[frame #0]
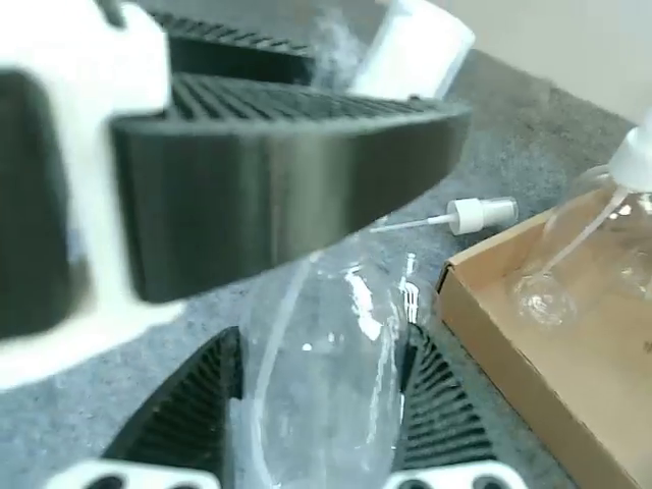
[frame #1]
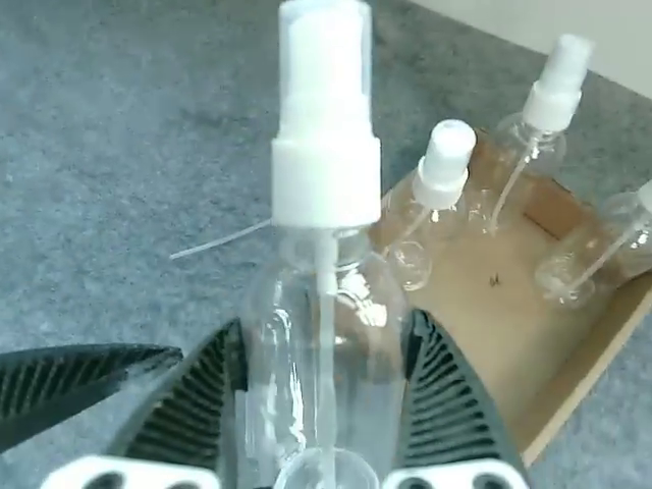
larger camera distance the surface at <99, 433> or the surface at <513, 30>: the surface at <513, 30>
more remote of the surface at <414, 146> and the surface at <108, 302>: the surface at <414, 146>
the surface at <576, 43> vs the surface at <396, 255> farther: the surface at <396, 255>
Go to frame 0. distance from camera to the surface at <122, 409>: 22.2 cm
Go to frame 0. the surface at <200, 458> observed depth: 7.8 cm
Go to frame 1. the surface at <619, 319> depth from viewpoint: 25.4 cm
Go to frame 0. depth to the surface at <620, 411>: 23.1 cm
